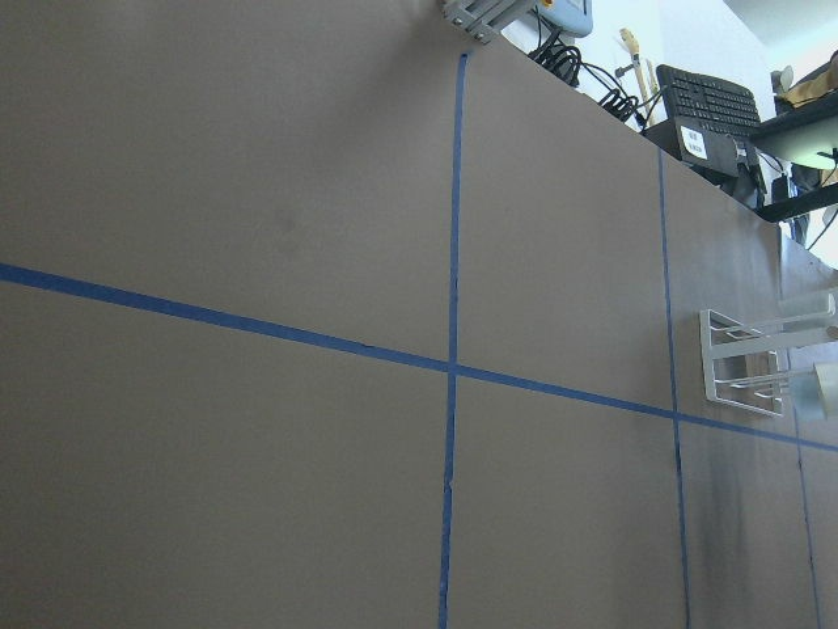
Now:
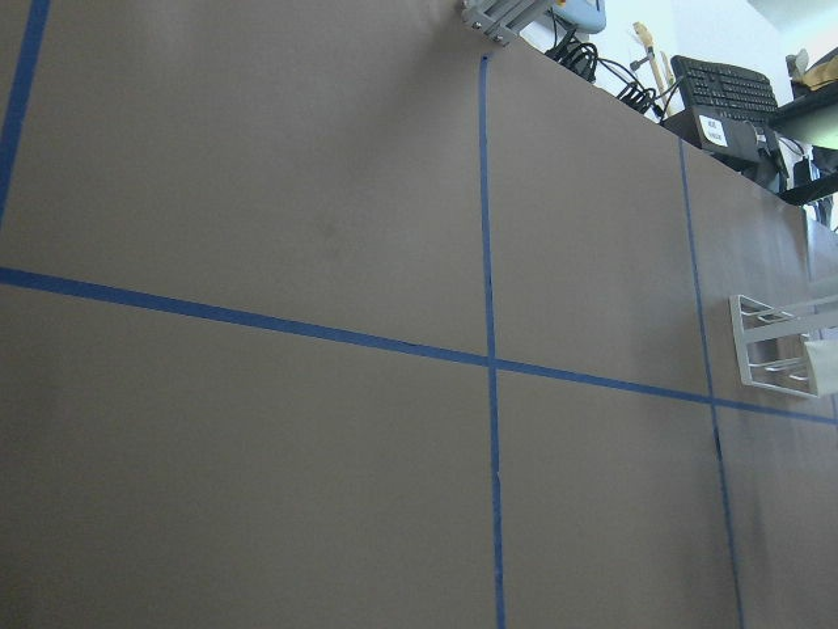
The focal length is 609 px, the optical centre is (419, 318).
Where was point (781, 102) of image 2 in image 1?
[763, 118]
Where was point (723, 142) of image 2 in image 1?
[703, 154]
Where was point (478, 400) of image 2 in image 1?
[435, 406]
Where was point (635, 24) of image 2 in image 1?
[622, 30]
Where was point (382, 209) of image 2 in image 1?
[347, 205]
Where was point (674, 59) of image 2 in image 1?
[660, 68]
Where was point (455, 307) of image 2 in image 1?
[417, 310]
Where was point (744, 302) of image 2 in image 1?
[713, 317]
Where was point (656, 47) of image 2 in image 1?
[642, 55]
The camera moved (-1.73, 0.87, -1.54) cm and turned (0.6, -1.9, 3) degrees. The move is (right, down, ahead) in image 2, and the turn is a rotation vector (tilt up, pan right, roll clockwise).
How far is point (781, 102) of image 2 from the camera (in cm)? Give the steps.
Same point in image 1: (763, 118)
Lens distortion: small
With the camera's turn undone = (763, 118) rotated by (-0.6, 1.9, -3) degrees = (778, 103)
Disparity in x = 778 − 781 = -3 px, too small to triangulate
Depth ≈ 150.5 cm
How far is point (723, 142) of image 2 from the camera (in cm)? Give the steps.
Same point in image 1: (703, 154)
Lens distortion: small
With the camera's turn undone = (703, 154) rotated by (-0.6, 1.9, -3) degrees = (718, 143)
Disparity in x = 718 − 723 = -5 px, too small to triangulate
Depth ≈ 109.5 cm
